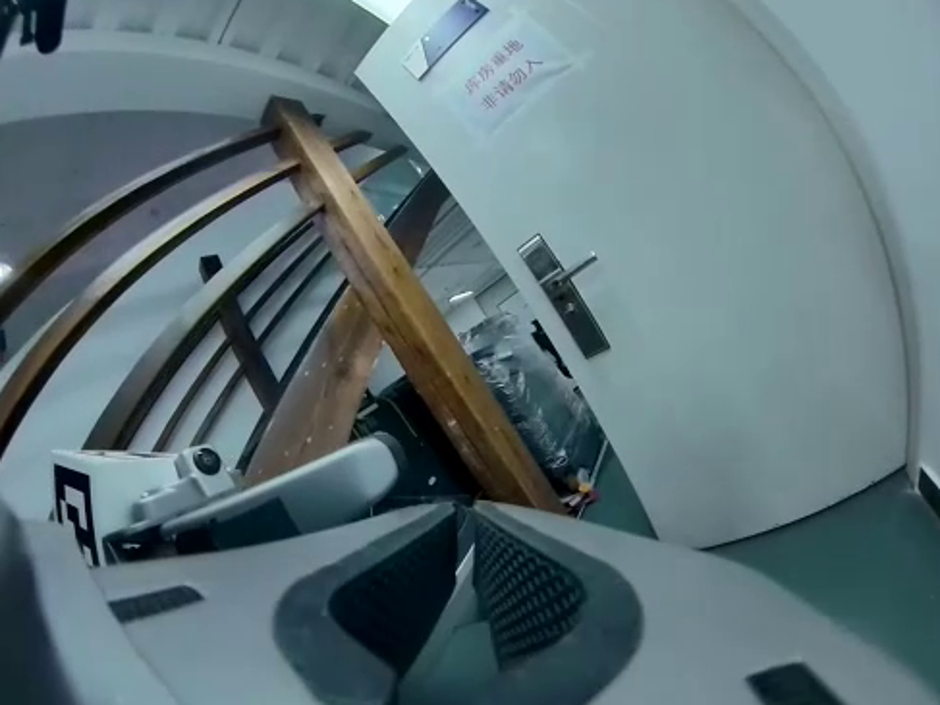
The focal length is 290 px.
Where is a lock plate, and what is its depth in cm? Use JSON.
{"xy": [560, 298], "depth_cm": 71.5}
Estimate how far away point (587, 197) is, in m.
0.598
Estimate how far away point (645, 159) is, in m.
0.502
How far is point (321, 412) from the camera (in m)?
0.715
